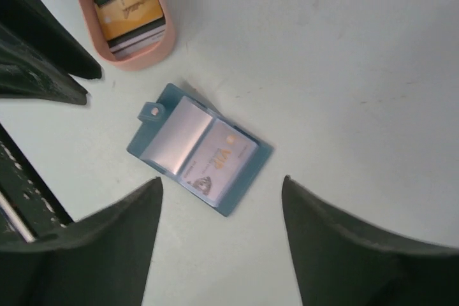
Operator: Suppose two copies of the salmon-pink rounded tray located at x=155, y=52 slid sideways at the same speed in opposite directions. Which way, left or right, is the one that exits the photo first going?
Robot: left
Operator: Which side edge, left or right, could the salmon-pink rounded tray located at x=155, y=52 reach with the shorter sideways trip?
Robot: left
